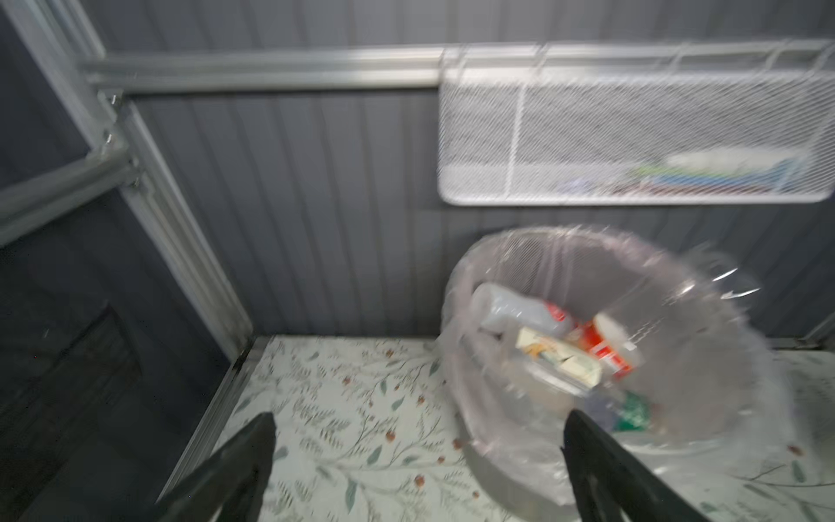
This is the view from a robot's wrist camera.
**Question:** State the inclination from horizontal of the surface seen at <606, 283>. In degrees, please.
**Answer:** Approximately 88 deg

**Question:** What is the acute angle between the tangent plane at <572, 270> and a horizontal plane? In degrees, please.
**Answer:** Approximately 83 deg

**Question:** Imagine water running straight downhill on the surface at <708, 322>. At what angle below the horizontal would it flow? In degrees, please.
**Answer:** Approximately 72 deg

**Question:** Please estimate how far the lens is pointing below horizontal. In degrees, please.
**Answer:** Approximately 38 deg

